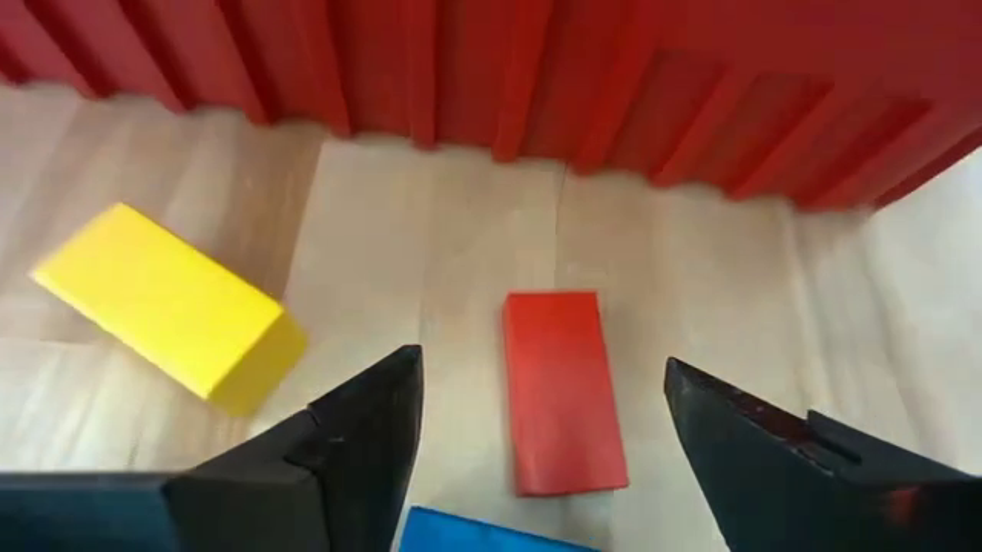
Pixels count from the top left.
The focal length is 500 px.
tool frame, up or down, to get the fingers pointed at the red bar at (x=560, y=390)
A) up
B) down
B)
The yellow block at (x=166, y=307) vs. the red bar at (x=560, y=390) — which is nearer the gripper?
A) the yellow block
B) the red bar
B)
